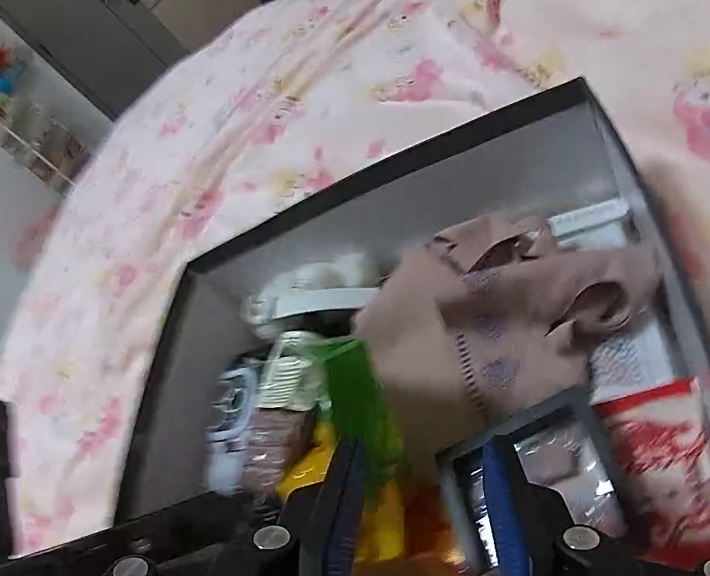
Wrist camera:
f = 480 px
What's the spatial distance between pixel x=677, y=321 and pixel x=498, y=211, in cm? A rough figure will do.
Approx. 13 cm
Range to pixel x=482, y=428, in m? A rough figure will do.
Approx. 0.19 m
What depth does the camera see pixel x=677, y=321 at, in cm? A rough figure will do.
Approx. 16 cm
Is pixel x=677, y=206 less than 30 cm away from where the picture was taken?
Yes
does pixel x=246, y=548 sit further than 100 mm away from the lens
No
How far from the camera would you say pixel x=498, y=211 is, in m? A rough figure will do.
Approx. 0.27 m
